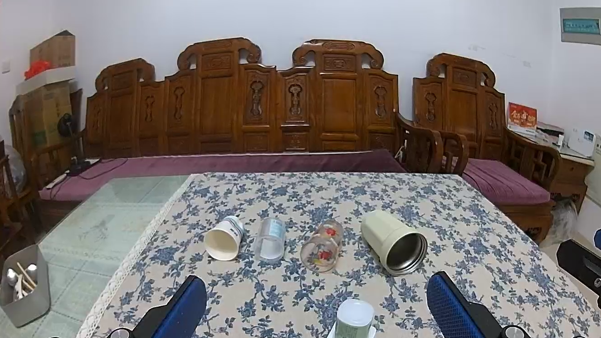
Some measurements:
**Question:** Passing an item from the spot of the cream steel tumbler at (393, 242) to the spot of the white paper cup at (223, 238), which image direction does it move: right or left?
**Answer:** left

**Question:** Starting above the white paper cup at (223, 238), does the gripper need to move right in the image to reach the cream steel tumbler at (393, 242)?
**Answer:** yes

